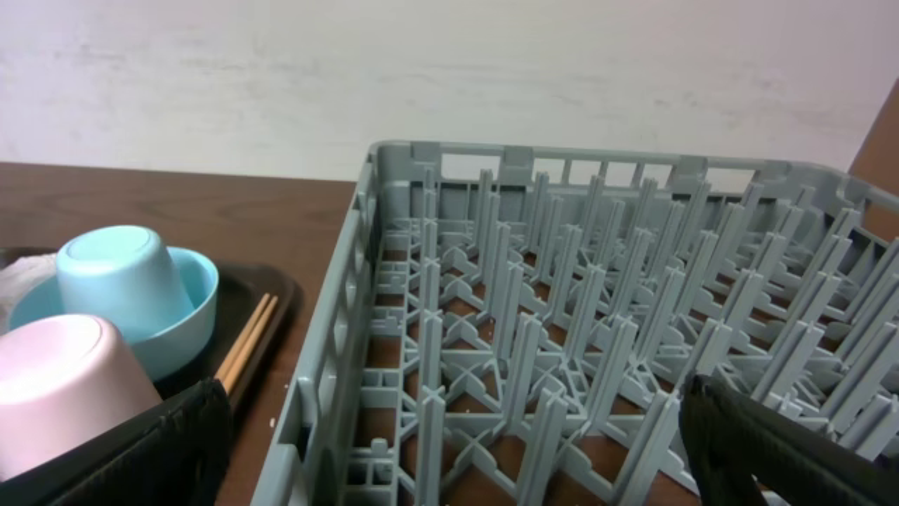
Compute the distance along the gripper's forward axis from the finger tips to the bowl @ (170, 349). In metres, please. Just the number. 0.162
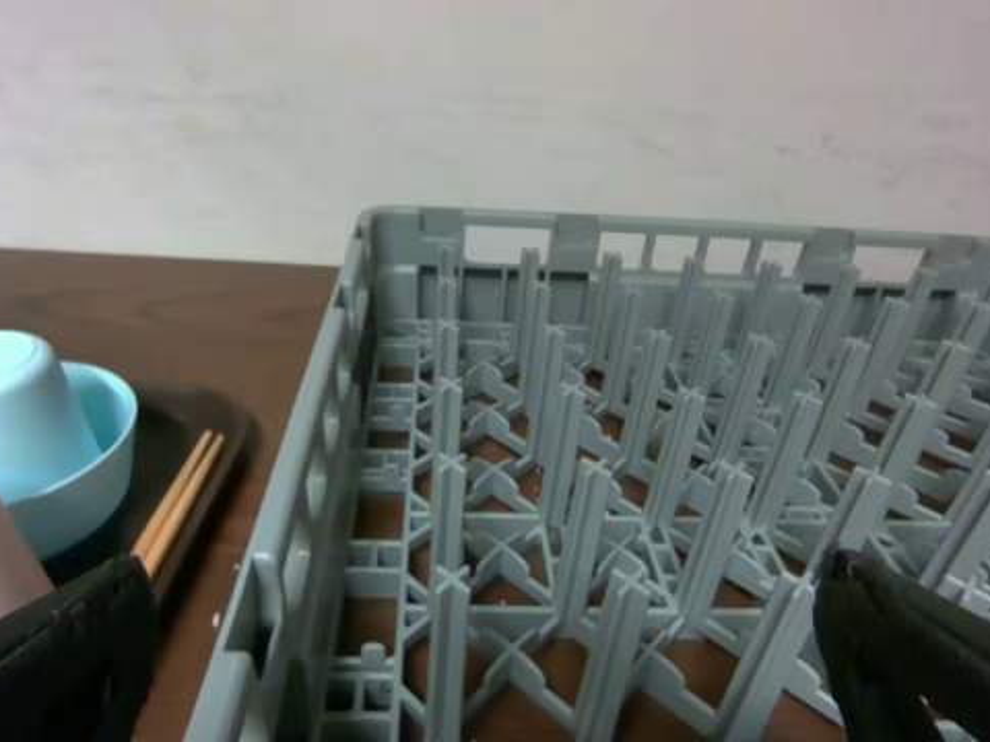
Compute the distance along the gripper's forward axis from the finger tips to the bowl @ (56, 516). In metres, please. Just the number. 0.158
